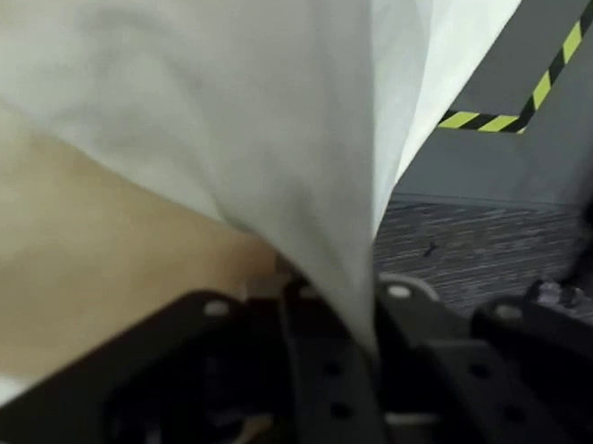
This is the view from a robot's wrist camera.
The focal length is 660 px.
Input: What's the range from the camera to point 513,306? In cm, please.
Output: Roughly 12.7 cm.
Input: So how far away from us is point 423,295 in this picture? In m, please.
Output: Roughly 0.132 m.
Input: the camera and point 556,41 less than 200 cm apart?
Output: Yes.
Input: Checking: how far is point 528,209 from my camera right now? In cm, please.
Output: Roughly 187.5 cm.
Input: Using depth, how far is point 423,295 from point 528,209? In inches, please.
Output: Roughly 72.5 in.
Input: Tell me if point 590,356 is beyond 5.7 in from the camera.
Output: No.
